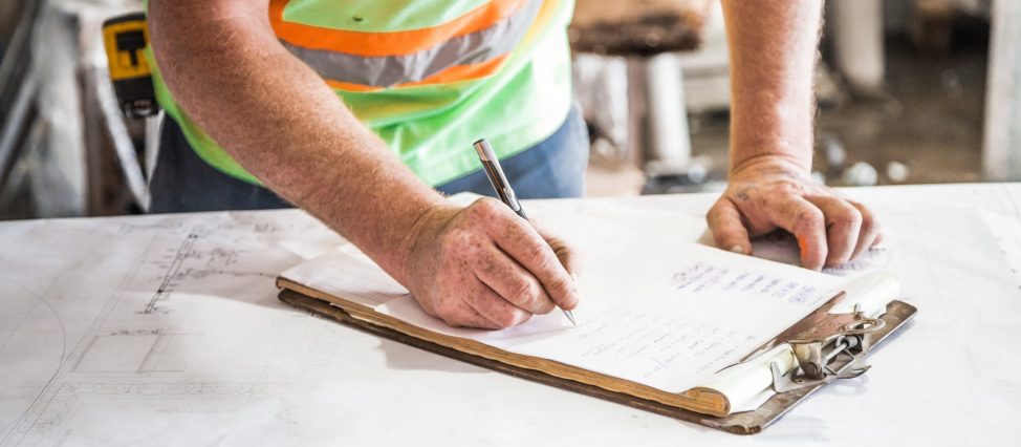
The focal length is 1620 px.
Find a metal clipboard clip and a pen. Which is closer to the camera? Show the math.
Metal clipboard clip: pixel (824, 344), depth: about 92.1 cm
Pen: pixel (504, 188), depth: about 103.2 cm
Depths: 92.1 < 103.2
Closer to the camera: metal clipboard clip
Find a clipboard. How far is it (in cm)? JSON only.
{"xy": [793, 387], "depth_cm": 90.2}
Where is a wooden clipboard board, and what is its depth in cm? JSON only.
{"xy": [682, 414], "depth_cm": 88.5}
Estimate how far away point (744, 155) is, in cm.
120.0
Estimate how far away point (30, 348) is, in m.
1.009
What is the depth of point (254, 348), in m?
0.992
